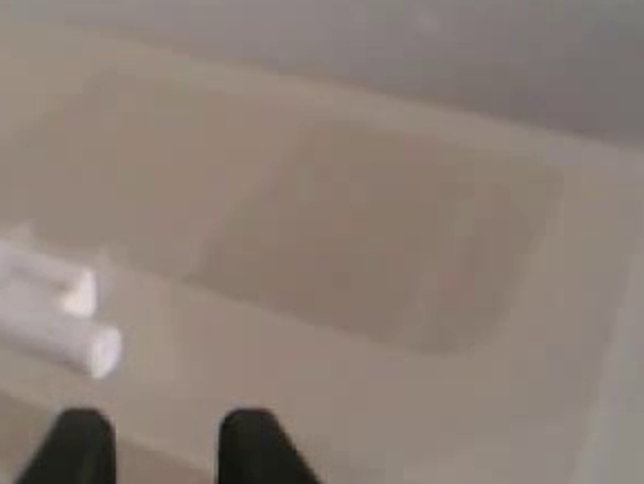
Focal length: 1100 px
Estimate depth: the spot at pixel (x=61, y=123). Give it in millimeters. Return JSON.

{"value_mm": 120}

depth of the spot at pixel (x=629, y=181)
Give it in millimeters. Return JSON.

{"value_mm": 97}

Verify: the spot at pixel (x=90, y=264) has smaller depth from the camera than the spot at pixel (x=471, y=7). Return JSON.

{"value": false}

